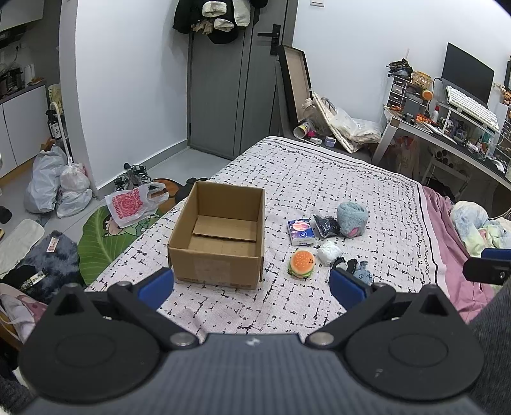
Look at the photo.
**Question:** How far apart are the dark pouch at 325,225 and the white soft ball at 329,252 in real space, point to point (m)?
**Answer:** 0.082 metres.

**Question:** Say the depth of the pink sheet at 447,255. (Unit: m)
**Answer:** 0.508 metres.

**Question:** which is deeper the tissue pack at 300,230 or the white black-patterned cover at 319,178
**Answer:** The white black-patterned cover.

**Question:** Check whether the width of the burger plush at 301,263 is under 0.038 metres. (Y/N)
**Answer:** N.

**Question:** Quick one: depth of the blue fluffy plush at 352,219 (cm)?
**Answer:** 50.7 centimetres.

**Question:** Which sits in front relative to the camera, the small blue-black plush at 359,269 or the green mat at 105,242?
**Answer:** The small blue-black plush.

